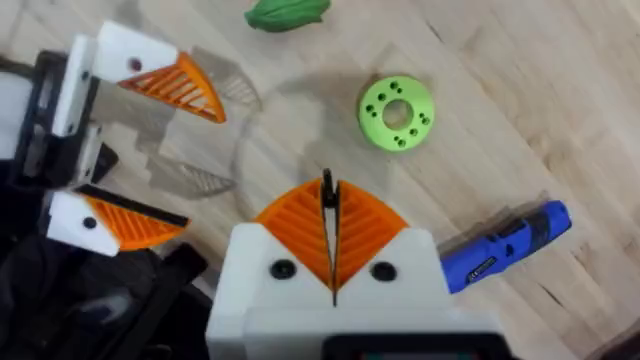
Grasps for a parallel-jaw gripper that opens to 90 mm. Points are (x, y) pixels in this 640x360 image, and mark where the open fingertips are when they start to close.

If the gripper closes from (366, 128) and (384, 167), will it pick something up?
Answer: No

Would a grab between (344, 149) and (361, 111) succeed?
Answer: No

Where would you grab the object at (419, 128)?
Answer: [[378, 154], [392, 114]]

